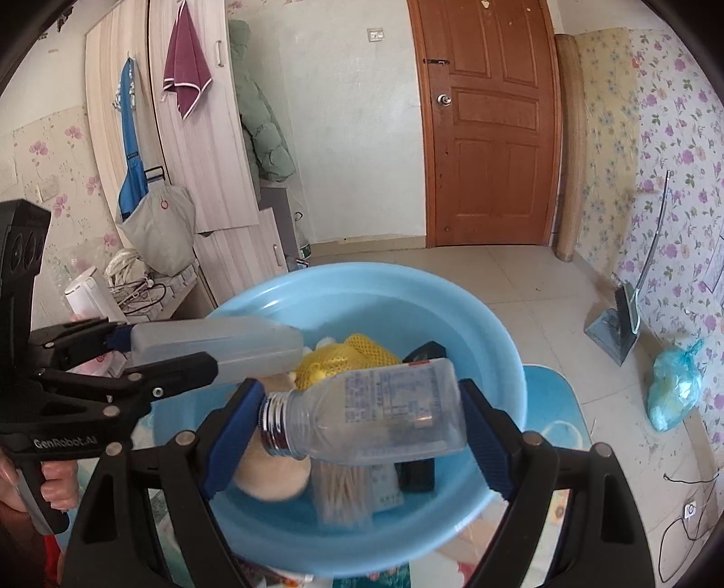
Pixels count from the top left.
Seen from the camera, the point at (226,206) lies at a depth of 0.80 m.
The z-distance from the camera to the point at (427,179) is 1.39 m.
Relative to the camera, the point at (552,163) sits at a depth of 1.22 m.
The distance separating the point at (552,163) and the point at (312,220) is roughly 1.53 m.
